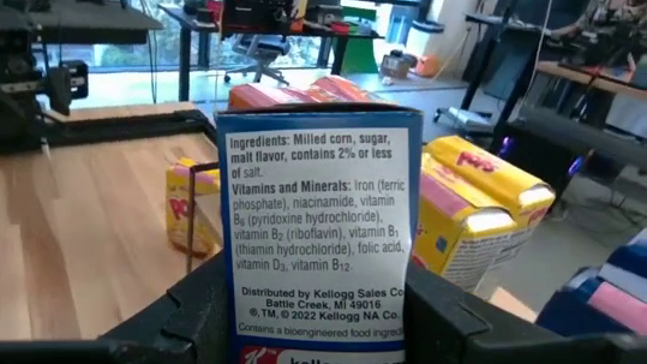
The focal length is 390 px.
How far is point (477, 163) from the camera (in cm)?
23.5
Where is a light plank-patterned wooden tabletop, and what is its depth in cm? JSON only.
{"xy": [23, 228], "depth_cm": 52.6}
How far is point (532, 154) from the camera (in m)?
2.489
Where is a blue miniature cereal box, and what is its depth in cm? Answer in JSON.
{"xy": [318, 258], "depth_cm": 8.0}
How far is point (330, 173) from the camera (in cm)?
7.9
